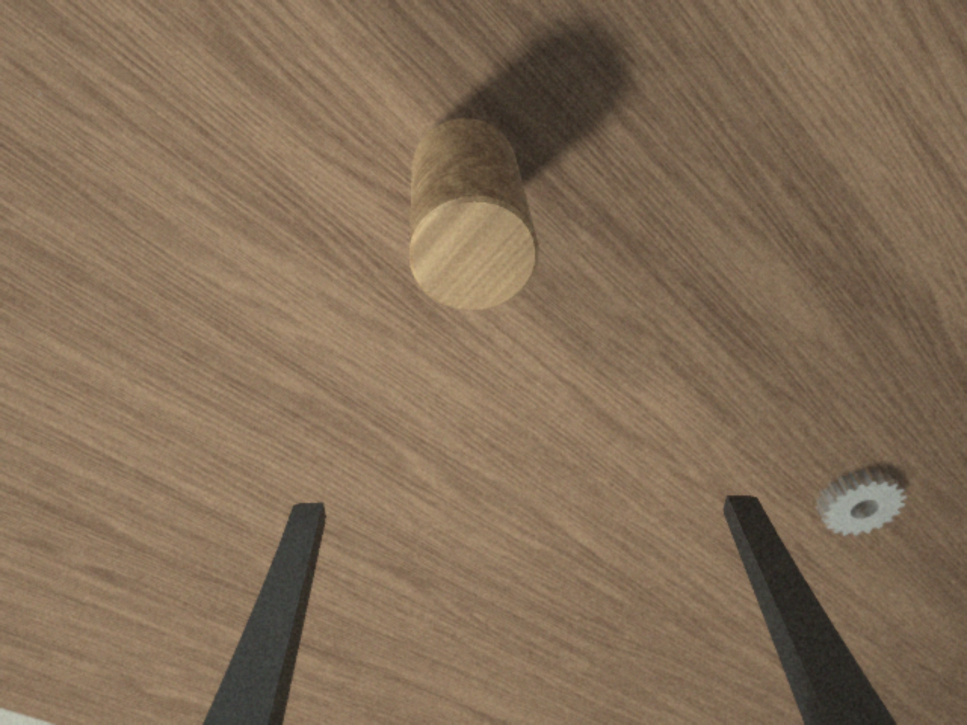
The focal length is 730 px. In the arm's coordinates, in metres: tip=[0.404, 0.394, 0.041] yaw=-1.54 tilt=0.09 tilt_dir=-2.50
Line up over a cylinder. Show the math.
Cylinder: pixel (470, 218)
Where the gripper would land: (489, 261)
Error right in the picture ≈ -0.007 m
Error up in the picture ≈ 0.015 m
Picture right, in the arm's axes = (cos(yaw), sin(yaw)) = (cos(-1.54), sin(-1.54)) = (0.031, -1.000)
Picture up, in the arm's axes = (-sin(yaw), cos(yaw)) = (1.000, 0.031)
Move = error right × picture right + error up × picture up = -0.007 × (0.031, -1.000) + 0.015 × (1.000, 0.031) = (0.015, 0.007) m
New position = tip + move = (0.404, 0.394) + (0.015, 0.007) = (0.419, 0.401) m
Length of the move = √(0.015² + 0.007²) = 0.017 m
Lined up before moving (within 0.02 m)? 0.017 < 0.02, so yes
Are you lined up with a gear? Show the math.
Gear: pixel (860, 502)
Where the gripper would land: (489, 261)
Error right in the picture ≈ 0.225 m
Error up in the picture ≈ -0.215 m
Picture right, in the arm's axes = (cos(yaw), sin(yaw)) = (cos(-1.54), sin(-1.54)) = (0.031, -1.000)
Picture up, in the arm's axes = (-sin(yaw), cos(yaw)) = (1.000, 0.031)
Move = error right × picture right + error up × picture up = 0.225 × (0.031, -1.000) + (-0.215) × (1.000, 0.031) = (-0.208, -0.232) m
New position = tip + move = (0.404, 0.394) + (-0.208, -0.232) = (0.196, 0.162) m
Length of the move = √((-0.208)² + (-0.232)²) = 0.312 m
Lined up (within 0.02 m)? 0.312 ≥ 0.02, so no
